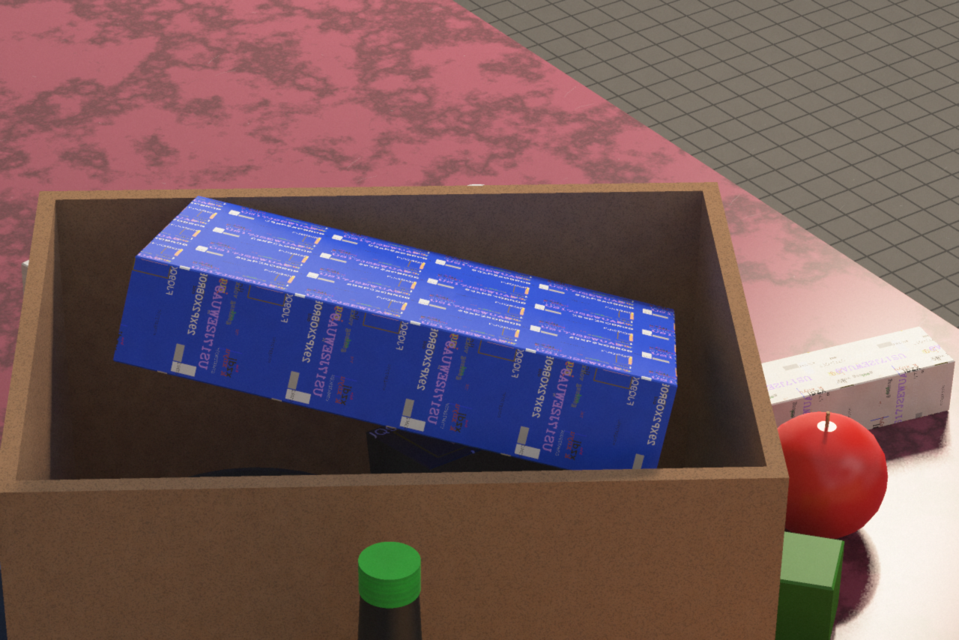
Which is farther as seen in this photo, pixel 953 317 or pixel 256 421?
pixel 953 317

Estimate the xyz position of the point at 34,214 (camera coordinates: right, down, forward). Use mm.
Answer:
(-324, -77, 2103)

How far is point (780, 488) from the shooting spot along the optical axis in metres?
1.467

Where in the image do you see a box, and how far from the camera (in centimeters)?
(402, 338), 149.0 centimeters

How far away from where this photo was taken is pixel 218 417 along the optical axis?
1.776 m

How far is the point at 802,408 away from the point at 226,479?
1.704ft

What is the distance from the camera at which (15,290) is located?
201.6 centimetres

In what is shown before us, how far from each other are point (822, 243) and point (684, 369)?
1.130 feet

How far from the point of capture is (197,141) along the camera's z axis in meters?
2.199

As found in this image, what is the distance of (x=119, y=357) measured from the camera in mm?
1501

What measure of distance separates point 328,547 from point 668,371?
0.202 m

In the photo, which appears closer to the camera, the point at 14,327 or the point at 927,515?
the point at 927,515

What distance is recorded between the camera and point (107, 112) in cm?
223.5

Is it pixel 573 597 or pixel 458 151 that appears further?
pixel 458 151

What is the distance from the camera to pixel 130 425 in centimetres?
177.6

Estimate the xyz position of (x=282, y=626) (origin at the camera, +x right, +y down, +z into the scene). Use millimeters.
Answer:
(-102, 159, 1498)

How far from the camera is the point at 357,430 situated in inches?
70.34

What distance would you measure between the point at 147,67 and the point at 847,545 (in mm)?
790
